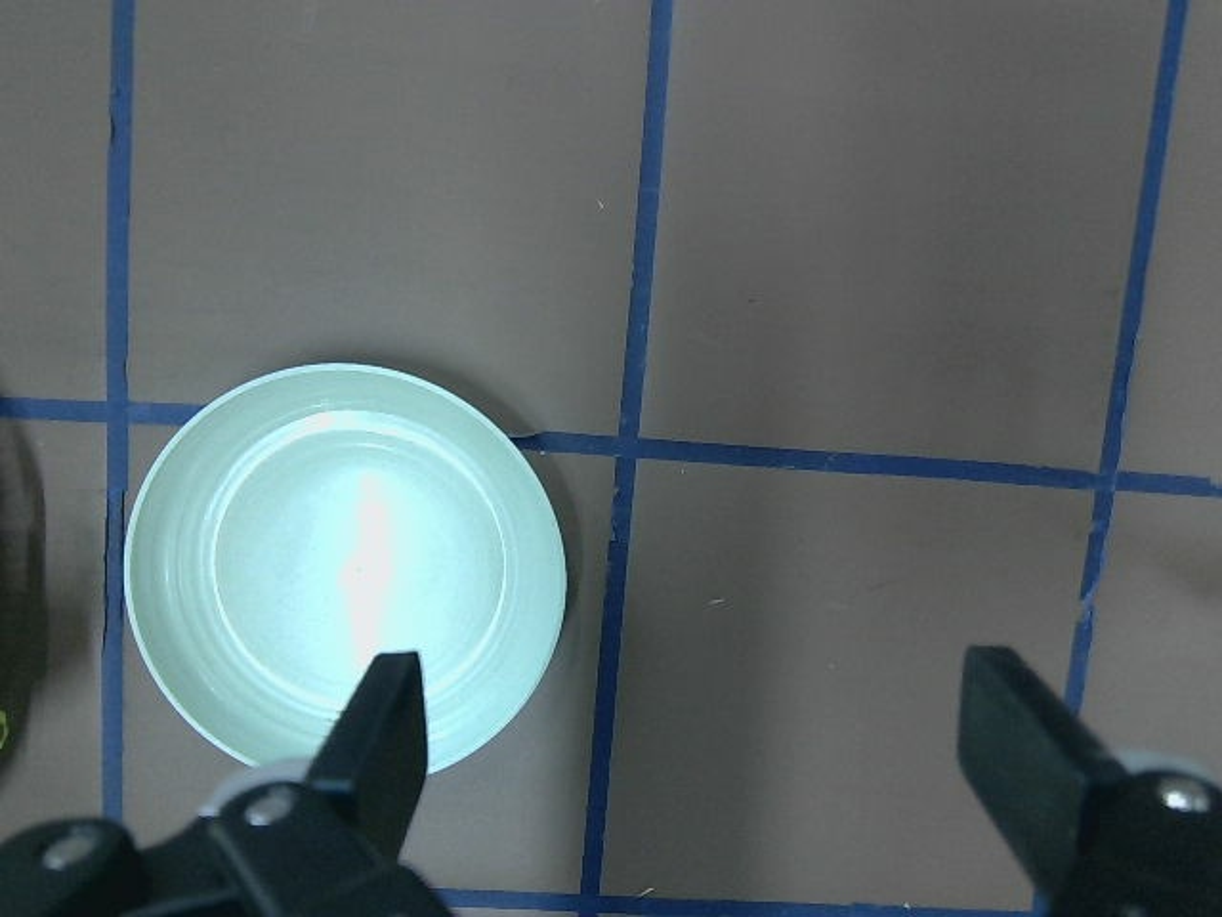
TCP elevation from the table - 0.274 m
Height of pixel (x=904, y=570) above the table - 0.000 m
